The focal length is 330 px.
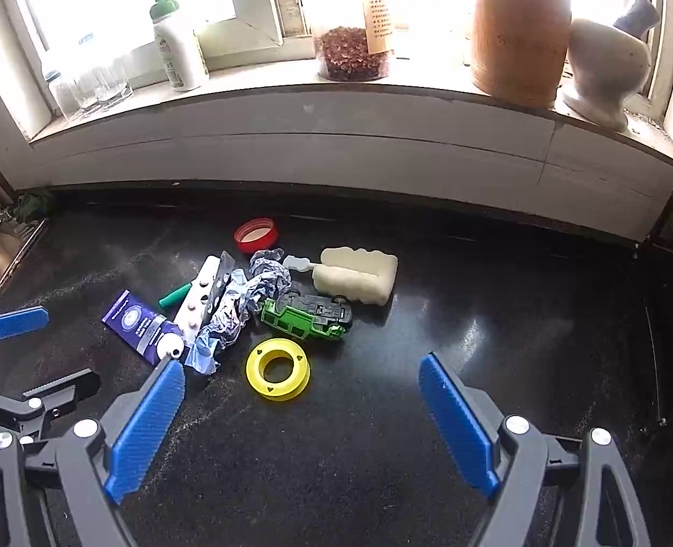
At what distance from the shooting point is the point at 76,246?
0.445 metres

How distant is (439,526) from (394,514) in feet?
0.137

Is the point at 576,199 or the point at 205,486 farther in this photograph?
the point at 576,199

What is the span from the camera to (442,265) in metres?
0.356

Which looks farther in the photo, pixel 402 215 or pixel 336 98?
pixel 402 215

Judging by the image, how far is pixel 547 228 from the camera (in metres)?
0.325

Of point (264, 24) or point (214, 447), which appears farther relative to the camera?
point (264, 24)

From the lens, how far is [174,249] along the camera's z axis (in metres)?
0.409

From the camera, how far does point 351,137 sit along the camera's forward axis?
0.328 metres

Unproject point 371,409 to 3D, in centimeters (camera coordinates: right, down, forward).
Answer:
(3.2, 11.9, 27.1)

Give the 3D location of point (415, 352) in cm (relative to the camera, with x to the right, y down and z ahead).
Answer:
(7.6, 7.4, 29.9)

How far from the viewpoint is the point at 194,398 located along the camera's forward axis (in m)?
0.285

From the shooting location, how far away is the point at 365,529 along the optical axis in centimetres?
20.6

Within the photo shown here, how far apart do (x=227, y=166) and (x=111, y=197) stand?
286mm

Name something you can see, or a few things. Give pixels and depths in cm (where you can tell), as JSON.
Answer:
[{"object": "pump bottle", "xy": [176, 47], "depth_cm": 28.0}, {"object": "green toy car", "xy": [307, 318], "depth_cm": 29.4}, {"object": "window sill", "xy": [355, 83]}, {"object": "wooden jar", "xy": [519, 23]}]

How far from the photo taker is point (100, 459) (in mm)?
58

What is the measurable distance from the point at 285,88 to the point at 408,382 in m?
0.310

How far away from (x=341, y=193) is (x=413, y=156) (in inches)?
3.87
